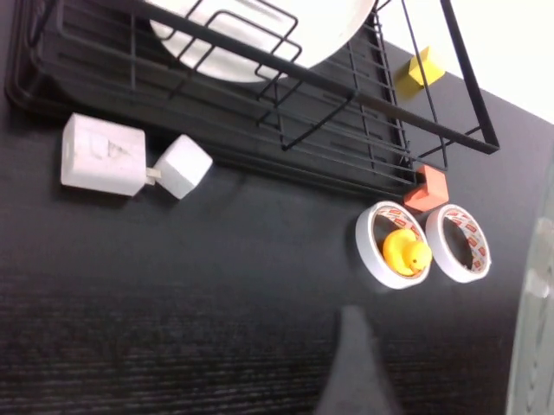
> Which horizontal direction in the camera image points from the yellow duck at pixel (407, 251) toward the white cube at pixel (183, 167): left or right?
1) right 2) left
2)
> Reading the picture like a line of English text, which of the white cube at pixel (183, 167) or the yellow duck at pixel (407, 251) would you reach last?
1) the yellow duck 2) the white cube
1)
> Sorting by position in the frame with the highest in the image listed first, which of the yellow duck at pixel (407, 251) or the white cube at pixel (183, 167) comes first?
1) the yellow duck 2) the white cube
2)
